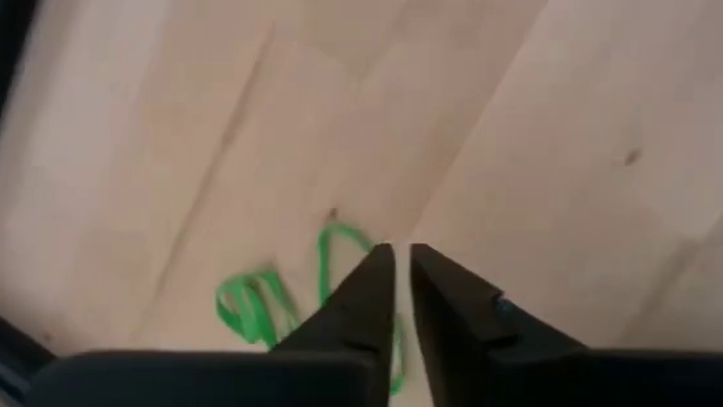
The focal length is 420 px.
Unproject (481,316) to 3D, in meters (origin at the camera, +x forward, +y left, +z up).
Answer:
(0.068, -0.019, -0.018)

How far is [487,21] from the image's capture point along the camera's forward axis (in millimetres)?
158

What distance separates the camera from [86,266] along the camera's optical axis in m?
0.212

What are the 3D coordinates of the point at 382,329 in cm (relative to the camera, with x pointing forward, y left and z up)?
(6.5, -0.3, -1.9)

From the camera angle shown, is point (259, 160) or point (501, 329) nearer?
point (501, 329)

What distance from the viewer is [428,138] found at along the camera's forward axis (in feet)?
0.553

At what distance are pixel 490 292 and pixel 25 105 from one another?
23.9cm

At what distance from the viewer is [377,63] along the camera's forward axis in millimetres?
169

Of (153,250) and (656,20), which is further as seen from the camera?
(153,250)

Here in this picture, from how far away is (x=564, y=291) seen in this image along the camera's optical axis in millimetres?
165

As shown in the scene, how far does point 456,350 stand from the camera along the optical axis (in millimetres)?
72

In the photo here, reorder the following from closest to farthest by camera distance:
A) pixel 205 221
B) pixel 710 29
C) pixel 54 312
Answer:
pixel 710 29 < pixel 205 221 < pixel 54 312

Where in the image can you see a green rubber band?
(255, 309)

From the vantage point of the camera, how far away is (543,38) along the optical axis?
0.508 feet

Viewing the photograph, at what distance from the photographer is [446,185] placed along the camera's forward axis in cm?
16.9

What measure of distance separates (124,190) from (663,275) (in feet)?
0.763

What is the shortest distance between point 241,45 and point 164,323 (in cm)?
13.7

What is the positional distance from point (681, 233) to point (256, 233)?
16.8 centimetres
